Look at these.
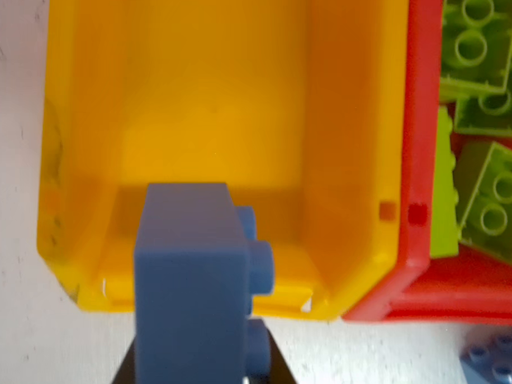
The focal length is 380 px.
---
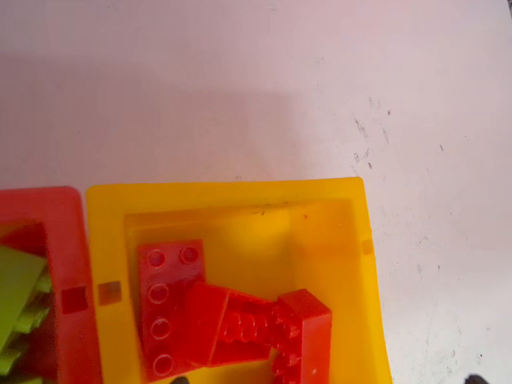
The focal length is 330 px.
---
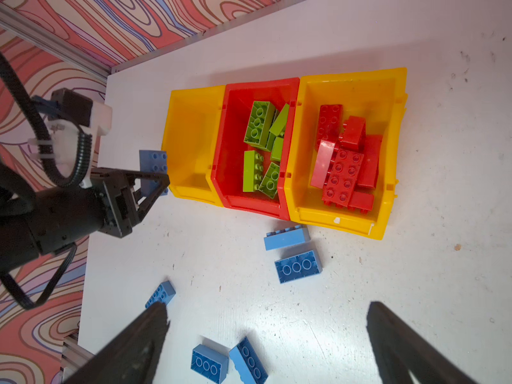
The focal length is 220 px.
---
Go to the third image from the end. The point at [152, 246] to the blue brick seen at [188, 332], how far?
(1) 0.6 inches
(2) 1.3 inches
(1) 0.6 inches

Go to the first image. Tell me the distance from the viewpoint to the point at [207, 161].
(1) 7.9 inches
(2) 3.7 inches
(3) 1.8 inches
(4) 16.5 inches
(1) 7.9 inches

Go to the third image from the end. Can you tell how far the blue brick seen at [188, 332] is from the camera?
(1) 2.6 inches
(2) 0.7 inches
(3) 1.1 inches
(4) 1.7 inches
(1) 2.6 inches

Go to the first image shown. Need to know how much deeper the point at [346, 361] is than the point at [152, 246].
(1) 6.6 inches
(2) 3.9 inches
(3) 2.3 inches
(1) 6.6 inches

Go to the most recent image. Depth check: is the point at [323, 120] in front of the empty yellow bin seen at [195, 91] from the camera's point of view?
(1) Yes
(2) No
(1) Yes

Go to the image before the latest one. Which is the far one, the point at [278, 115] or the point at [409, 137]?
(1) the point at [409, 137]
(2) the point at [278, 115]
(1) the point at [409, 137]

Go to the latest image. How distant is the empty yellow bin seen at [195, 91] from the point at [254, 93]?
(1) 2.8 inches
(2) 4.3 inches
(2) 4.3 inches

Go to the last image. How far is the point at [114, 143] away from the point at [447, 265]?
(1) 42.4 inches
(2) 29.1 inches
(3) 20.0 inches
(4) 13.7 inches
(2) 29.1 inches

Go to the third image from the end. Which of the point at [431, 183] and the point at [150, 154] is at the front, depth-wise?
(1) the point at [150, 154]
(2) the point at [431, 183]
(2) the point at [431, 183]

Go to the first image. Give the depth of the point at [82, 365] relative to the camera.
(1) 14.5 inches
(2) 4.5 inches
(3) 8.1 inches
(3) 8.1 inches

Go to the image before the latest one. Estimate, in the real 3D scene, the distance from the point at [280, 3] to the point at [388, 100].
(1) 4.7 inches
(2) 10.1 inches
(1) 4.7 inches

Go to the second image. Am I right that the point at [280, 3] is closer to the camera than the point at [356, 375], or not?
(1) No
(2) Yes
(1) No

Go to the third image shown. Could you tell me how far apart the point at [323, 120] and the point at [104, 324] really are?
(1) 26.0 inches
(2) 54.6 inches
(1) 26.0 inches

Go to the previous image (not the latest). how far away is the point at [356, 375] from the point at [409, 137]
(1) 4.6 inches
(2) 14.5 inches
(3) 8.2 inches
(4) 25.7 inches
(3) 8.2 inches

